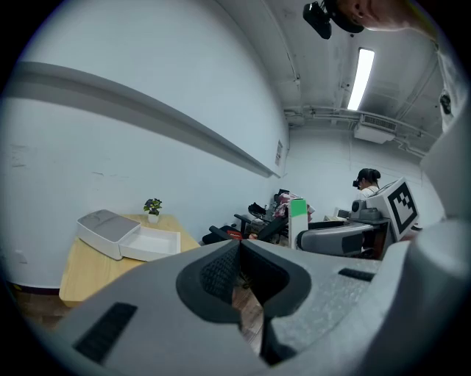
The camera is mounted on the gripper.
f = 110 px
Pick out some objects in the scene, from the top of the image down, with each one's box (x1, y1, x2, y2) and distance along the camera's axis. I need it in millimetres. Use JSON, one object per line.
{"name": "small potted plant", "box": [144, 198, 162, 223], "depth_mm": 566}
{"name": "black office chair", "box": [202, 214, 288, 245], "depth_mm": 828}

